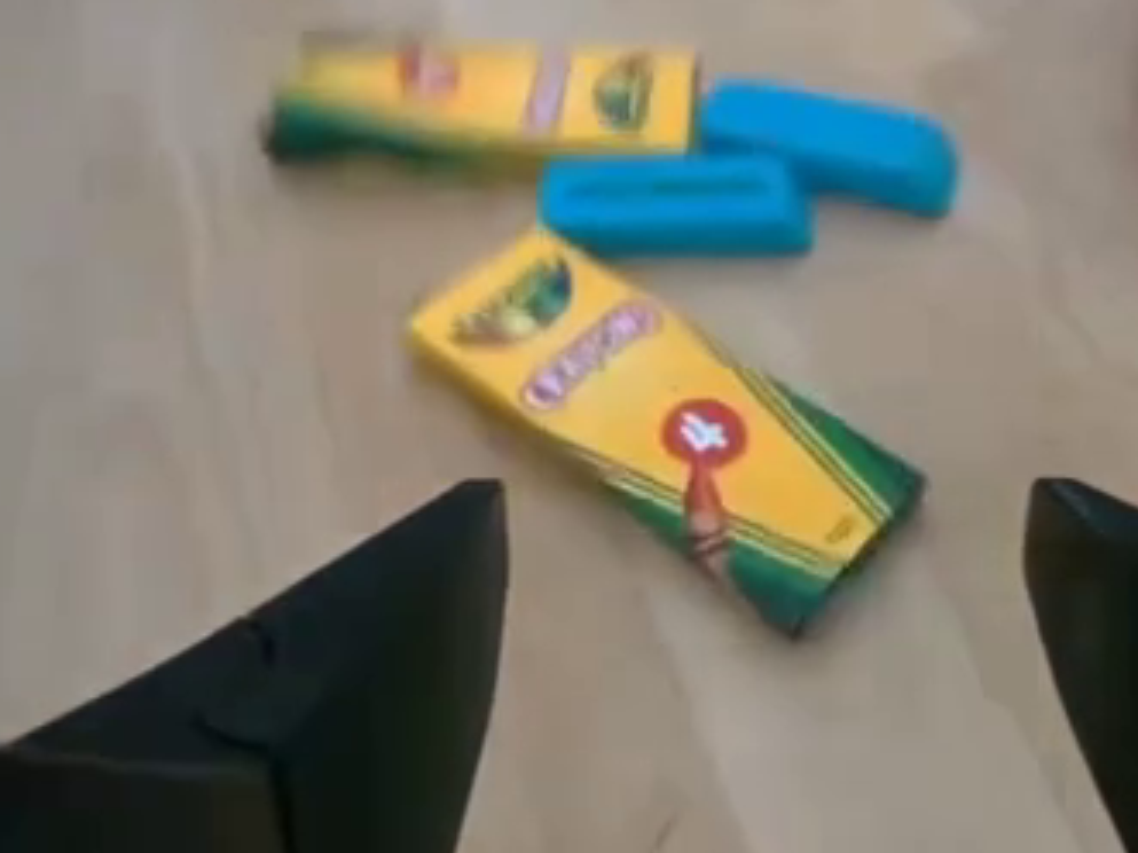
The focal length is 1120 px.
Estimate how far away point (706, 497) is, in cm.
18.9
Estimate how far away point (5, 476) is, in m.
0.21
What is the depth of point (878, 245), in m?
0.24
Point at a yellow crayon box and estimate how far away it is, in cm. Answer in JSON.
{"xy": [764, 486], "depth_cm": 19.0}
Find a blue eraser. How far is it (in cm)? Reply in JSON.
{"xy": [864, 149], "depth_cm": 24.8}
